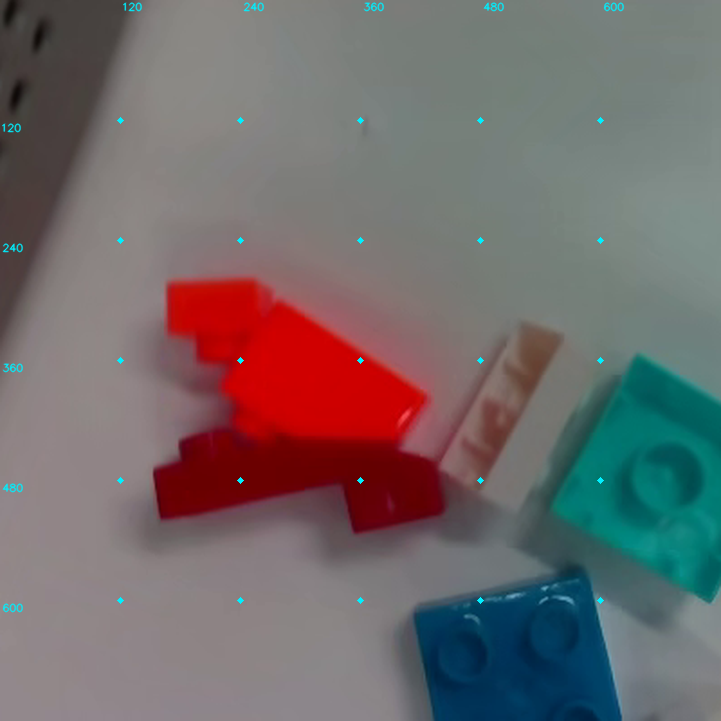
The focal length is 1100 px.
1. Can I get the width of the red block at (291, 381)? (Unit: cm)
1.9 cm
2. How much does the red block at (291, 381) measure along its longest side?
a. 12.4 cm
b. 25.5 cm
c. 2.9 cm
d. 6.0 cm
c. 2.9 cm
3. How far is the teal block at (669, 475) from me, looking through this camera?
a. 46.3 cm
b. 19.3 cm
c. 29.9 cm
b. 19.3 cm
